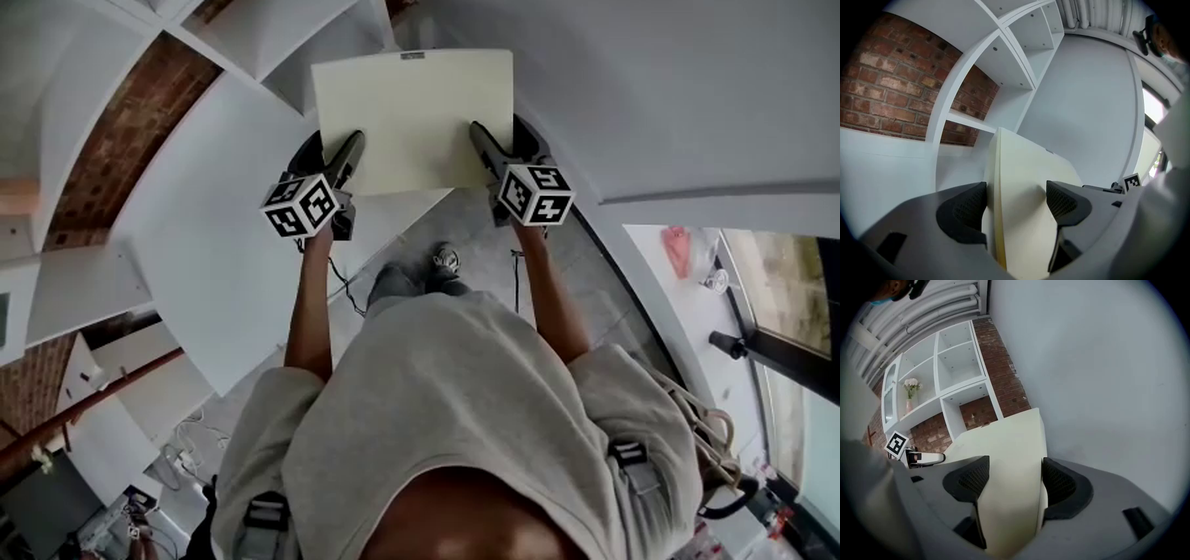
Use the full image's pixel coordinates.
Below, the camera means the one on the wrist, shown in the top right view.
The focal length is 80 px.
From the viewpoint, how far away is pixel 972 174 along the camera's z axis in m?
0.35

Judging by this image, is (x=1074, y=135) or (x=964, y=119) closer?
(x=964, y=119)

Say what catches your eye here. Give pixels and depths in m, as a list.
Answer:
- panel [1025,180]: 0.089 m

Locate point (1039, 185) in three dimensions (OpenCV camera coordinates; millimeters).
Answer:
(29, 57, 95)

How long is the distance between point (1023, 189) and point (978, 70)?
0.58 m

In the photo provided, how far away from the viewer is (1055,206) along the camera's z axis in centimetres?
6.4

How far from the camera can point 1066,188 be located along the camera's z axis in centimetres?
6.0

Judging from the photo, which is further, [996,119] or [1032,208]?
[996,119]

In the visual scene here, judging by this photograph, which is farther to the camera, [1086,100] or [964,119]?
[1086,100]

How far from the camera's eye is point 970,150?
0.48m

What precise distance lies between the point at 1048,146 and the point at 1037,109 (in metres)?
0.33

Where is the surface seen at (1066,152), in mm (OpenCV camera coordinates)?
(364, 81, 538)

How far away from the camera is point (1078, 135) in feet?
1.65

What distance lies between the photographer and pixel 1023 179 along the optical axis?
8.9 centimetres

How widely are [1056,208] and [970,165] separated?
45.5cm

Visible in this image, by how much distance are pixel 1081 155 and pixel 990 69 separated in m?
0.73

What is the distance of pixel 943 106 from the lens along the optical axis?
0.12m

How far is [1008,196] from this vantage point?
0.07 m
